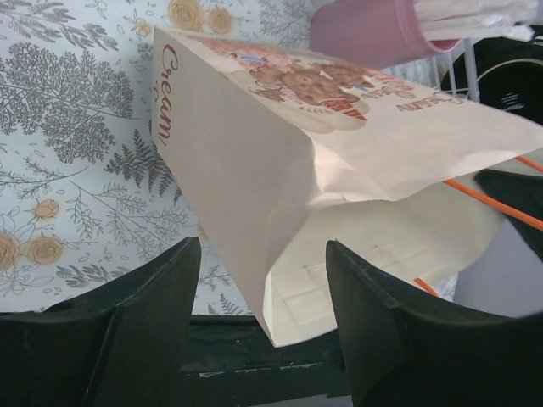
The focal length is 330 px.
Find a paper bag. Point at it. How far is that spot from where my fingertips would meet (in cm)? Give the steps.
Where the fingertips would meet: pixel (261, 246), depth ≈ 14.9 cm
Paper bag: pixel (294, 150), depth ≈ 15.2 cm
Forward = object depth − fingertip depth = 15.2 − 14.9 = 0.3 cm
Right of the fingertips ≈ 1.5 cm
Down from the fingertips ≈ -4.4 cm
Distance = √(forward² + right² + down²) = √(0.3² + 1.5² + (-4.4)²) = 4.7 cm
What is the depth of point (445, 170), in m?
0.172
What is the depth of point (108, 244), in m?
0.346
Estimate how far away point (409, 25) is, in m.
0.343
